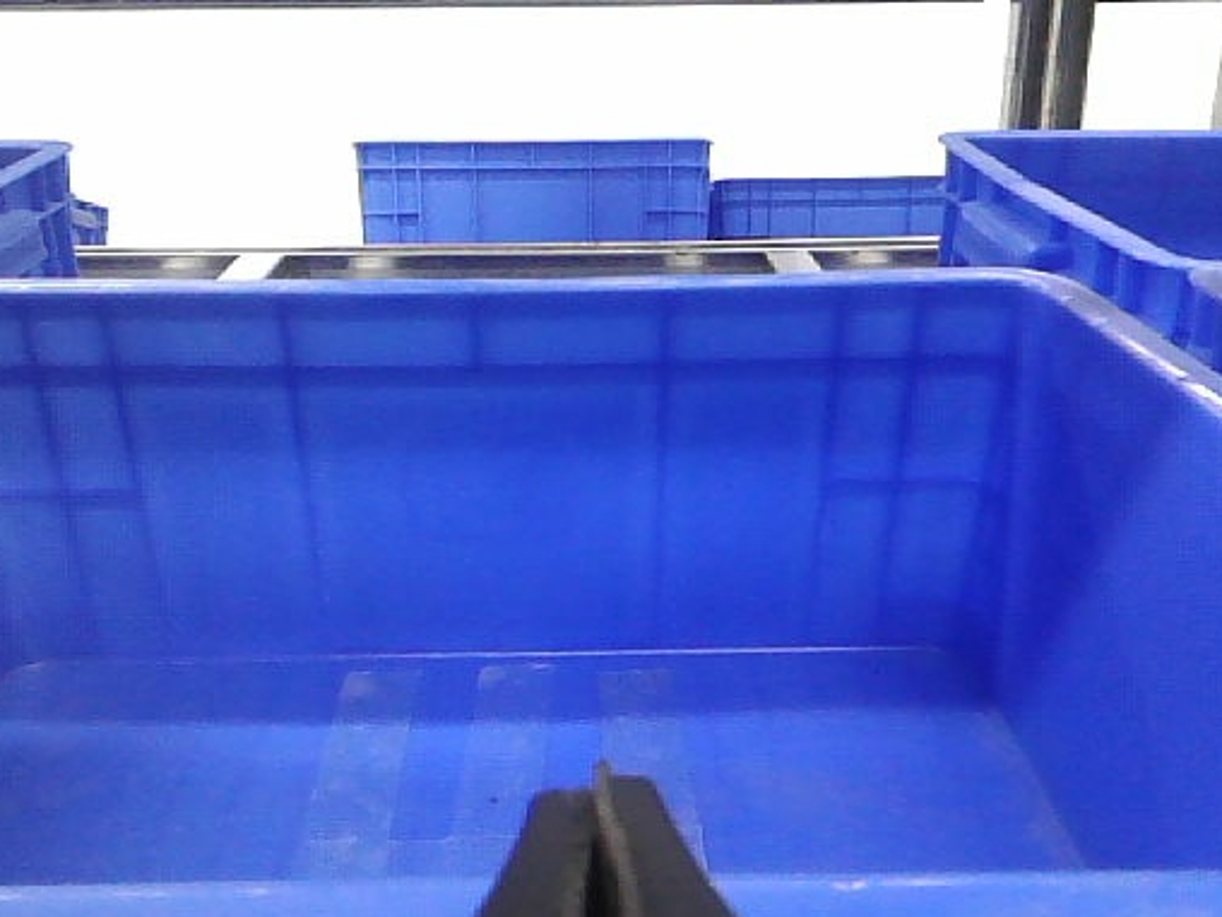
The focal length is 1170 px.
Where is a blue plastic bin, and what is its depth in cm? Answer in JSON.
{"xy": [523, 191], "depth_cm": 125.2}
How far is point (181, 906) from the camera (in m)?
0.175
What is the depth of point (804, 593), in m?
0.469
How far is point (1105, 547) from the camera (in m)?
0.364
